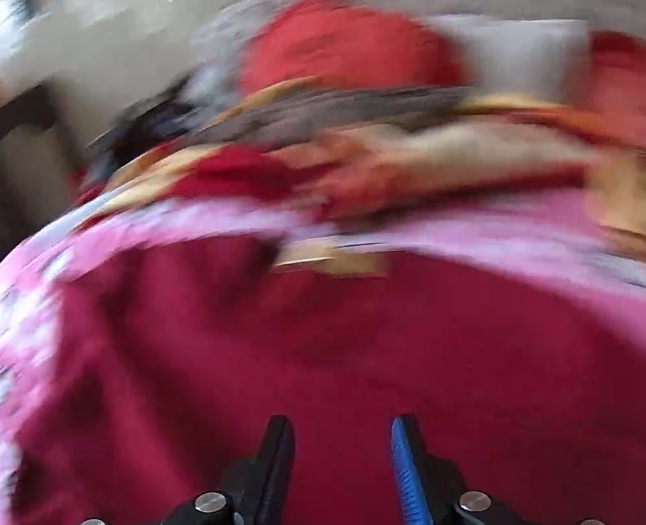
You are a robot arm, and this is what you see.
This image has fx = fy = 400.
What's the depth of the surface at (x=125, y=174) in this frame? Measure in centimetres. Use a full sentence.
The camera is separated from the surface at (x=125, y=174) by 47.8 centimetres.
If you measured straight from the surface at (x=265, y=180) to the surface at (x=230, y=141) with a ruler, what would you get? Measure in centimetres. Use a full sentence.
The surface at (x=230, y=141) lies at a distance from the surface at (x=265, y=180) of about 11.1 centimetres.
Depth estimate for the surface at (x=230, y=141), please. Measure in centimetres. Use a full sentence.
From where the picture was taken, the surface at (x=230, y=141) is about 39.7 centimetres away.
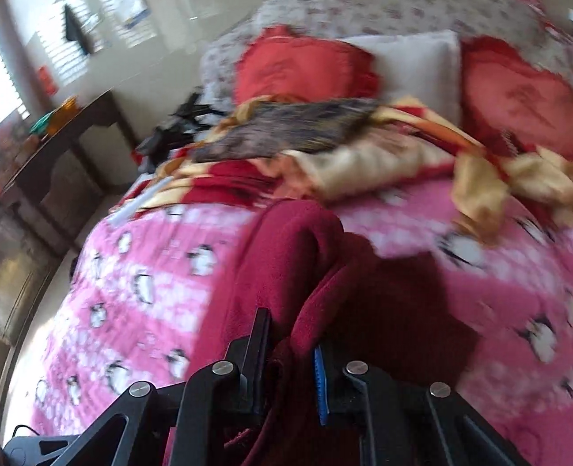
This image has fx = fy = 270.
What's the depth of the surface at (x=119, y=110) in this frame? Measure in centimetres. Use a full sentence.
The camera is separated from the surface at (x=119, y=110) by 140.5 centimetres.
If you measured straight from the surface at (x=119, y=110) to the surface at (x=495, y=162) with a ruler, what would you get? Measure in centimetres. Use a full sentence.
The surface at (x=495, y=162) lies at a distance from the surface at (x=119, y=110) of about 190.9 centimetres.
Depth estimate for the surface at (x=82, y=182), please. Measure in centimetres. Use a full sentence.
From where the picture was taken, the surface at (x=82, y=182) is about 188.7 centimetres away.
